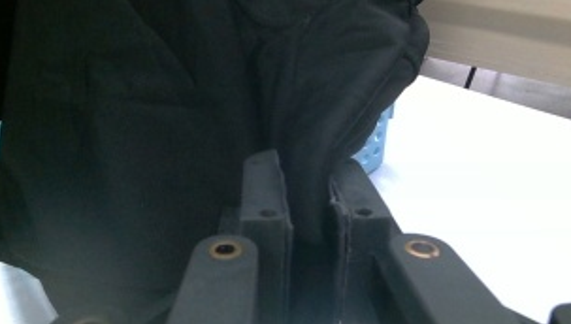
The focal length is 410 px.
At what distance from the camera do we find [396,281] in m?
0.067

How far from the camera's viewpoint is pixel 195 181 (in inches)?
5.57

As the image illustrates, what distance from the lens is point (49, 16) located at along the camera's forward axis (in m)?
0.156

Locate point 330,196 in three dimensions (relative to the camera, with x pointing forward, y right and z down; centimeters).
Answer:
(9.1, 1.0, 0.8)

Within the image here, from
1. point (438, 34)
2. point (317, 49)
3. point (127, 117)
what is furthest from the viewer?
point (438, 34)

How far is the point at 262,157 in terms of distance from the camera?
0.108m

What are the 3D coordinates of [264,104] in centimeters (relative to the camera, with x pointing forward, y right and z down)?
(12.8, -0.7, -1.8)

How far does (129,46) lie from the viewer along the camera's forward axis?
5.73 inches

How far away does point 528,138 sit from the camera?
0.425 m

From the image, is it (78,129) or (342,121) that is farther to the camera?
(78,129)

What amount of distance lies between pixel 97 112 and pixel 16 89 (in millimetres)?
43

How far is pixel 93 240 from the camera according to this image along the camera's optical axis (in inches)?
6.06

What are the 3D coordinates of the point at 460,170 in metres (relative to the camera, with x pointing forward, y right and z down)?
(0.366, 0.152, 0.007)

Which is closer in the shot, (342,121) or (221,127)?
(342,121)

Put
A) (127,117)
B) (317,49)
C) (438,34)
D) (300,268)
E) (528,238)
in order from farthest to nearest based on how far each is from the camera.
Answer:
(438,34) → (528,238) → (127,117) → (317,49) → (300,268)

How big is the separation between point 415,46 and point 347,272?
0.066m

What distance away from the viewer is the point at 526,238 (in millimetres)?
299

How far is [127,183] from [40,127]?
4.5 cm

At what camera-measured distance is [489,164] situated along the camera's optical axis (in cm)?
37.0

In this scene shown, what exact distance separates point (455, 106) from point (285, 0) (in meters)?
0.413

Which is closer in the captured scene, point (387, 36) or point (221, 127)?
point (387, 36)

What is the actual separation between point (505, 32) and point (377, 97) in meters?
1.477
